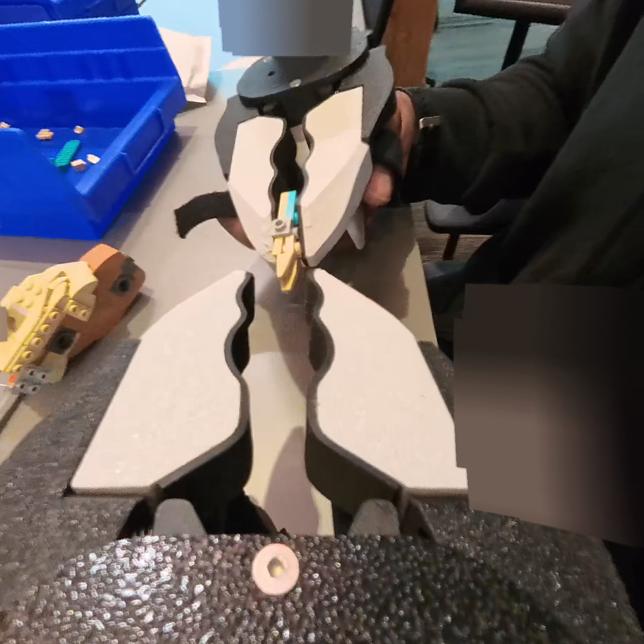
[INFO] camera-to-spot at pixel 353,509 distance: 7.5 centimeters
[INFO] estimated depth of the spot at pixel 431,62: 226.6 centimeters
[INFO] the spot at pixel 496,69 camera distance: 215.9 centimeters
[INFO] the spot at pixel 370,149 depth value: 16.4 centimeters
